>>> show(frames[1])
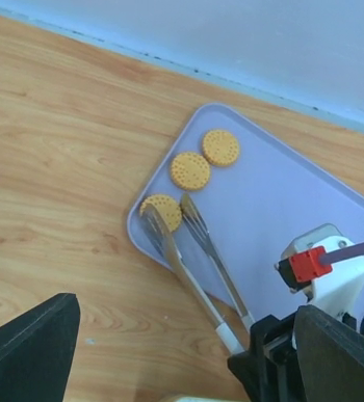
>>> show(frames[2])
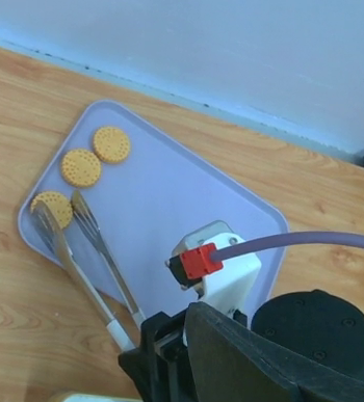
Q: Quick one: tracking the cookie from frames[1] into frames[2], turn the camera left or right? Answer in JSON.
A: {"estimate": "left"}
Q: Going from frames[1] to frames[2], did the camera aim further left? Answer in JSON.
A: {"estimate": "no"}
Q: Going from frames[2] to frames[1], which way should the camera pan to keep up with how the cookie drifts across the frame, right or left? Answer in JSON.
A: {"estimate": "right"}
